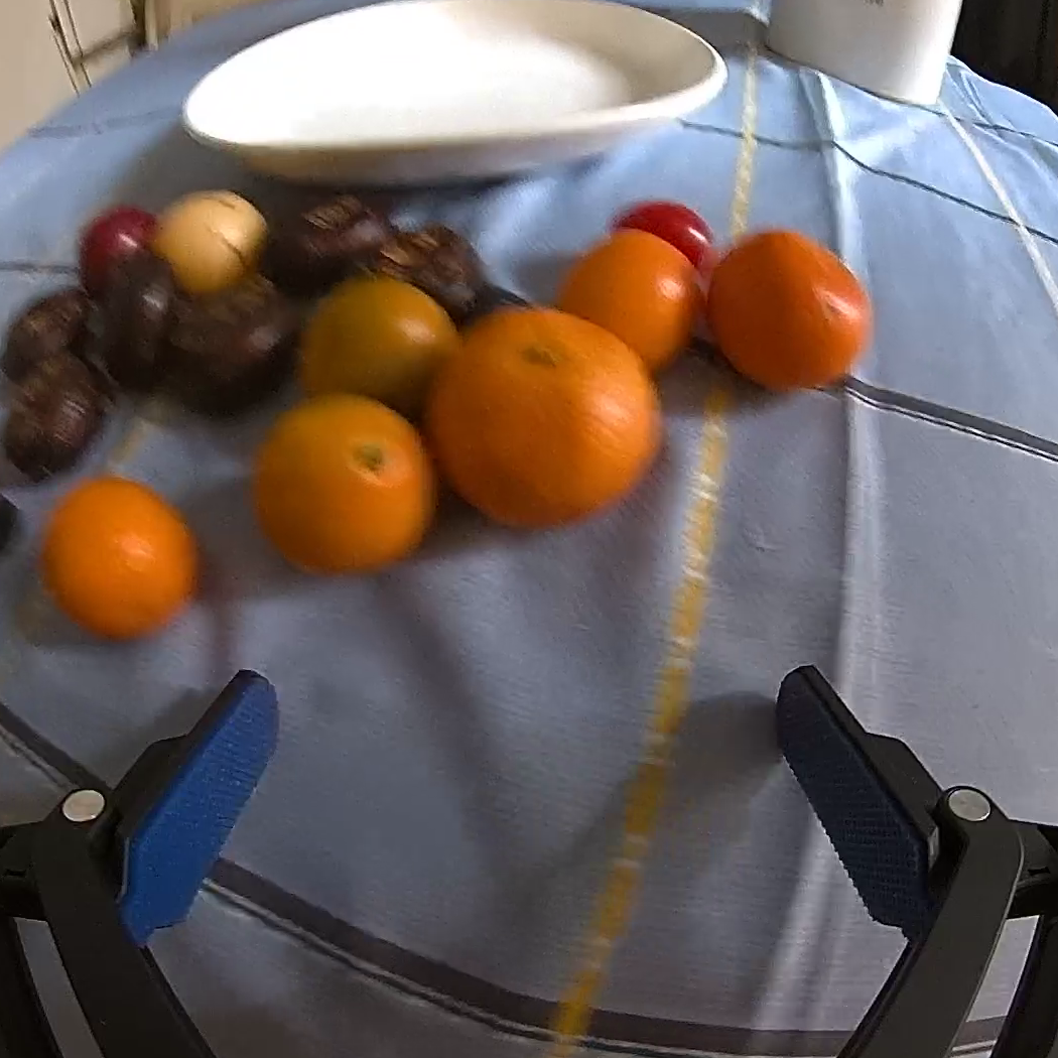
(1) Which would the camera see as farther away: the oranges or the blue checked cloth? Tell me briefly.
Solution: The blue checked cloth, by depth.
(2) Width across one of the oranges, please. Measure in millimetres. Tell me briefly.
Solution: The oranges: about 47 millimeters.
(3) What distance separates the plate from the camera? Measure in millimetres. Tell me briefly.
Solution: 270 millimeters or so.
